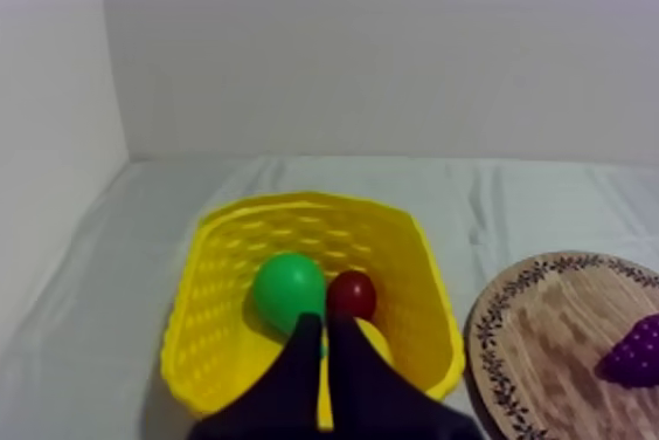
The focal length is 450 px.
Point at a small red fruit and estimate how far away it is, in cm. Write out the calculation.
Pixel: (349, 294)
Edge pixels: (327, 292), (376, 296)
Apparent size = √((376 - 327)² + (296 - 292)²) = 49 px
Physical size ≈ 4.3 cm
Depth = focal length × physical size / apparent size = 450 × 4.3 / 49 = 39.5 cm
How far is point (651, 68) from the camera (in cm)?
52.3
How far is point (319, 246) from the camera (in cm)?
41.3
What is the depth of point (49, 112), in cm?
46.7
